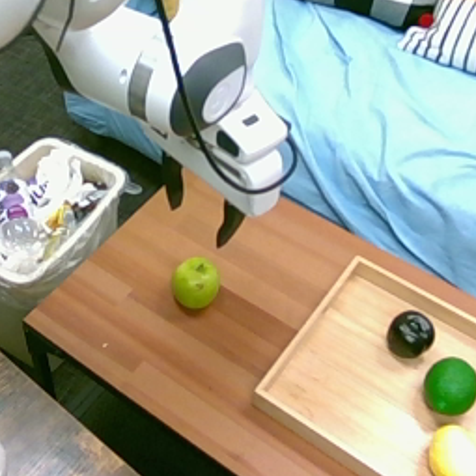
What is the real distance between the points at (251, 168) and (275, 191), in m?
0.054
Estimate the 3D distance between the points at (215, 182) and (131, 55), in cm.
22.3
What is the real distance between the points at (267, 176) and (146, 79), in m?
0.198
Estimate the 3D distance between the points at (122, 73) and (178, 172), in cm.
26.2
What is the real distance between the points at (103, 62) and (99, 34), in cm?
2.8
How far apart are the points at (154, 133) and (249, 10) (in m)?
0.245
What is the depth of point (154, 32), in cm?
69.1
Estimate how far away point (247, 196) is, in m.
0.810
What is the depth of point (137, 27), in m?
0.698
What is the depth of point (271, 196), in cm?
81.7
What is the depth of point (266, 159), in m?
0.790
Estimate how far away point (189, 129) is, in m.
0.696
